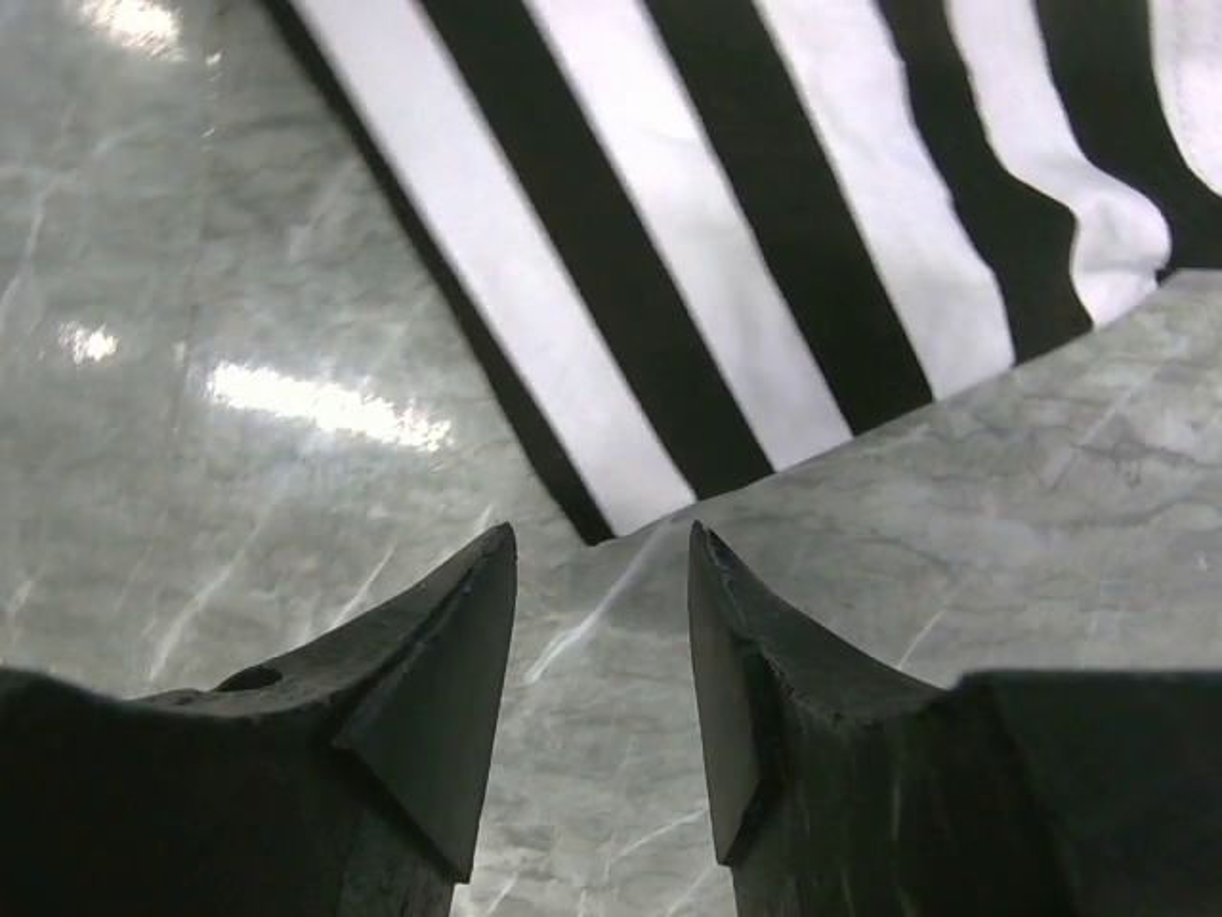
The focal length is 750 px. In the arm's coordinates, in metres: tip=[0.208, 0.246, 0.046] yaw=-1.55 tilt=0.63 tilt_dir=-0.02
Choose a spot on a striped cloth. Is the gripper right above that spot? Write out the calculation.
Striped cloth: at (728, 234)
Going straight down, the gripper lands at: (602, 506)
Offset right in the image ≈ 0.027 m
Offset up in the image ≈ 0.060 m
Image right, in the arm's axes = (cos(yaw), sin(yaw)) = (cos(-1.55), sin(-1.55)) = (0.021, -1.000)
Image up, in the arm's axes = (-sin(yaw), cos(yaw)) = (1.000, 0.021)
Move = offset right × image right + offset up × image up = 0.027 × (0.021, -1.000) + 0.060 × (1.000, 0.021) = (0.061, -0.026) m
New position = tip + move = (0.208, 0.246) + (0.061, -0.026) = (0.269, 0.220) m
Distance to move = √(0.061² + (-0.026)²) = 0.066 m
Lined up (within 0.02 m)? 0.066 ≥ 0.02, so no
